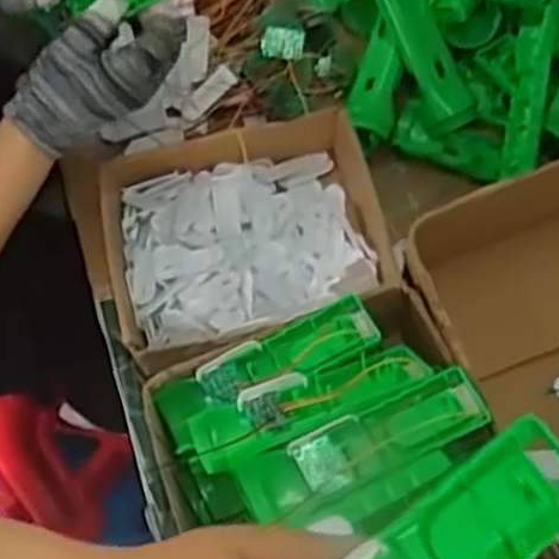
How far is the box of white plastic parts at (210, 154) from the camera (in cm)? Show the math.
Endpoints: (106, 271), (380, 203)
Real size ≈ 23.1 cm
Apparent size = √((380 − 106)² + (271 − 203)²) = 282 px
Focal length ≈ 880 px
Depth = focal length × real size ÷ apparent size = 880 × 23.1 ÷ 282 = 72.1 cm
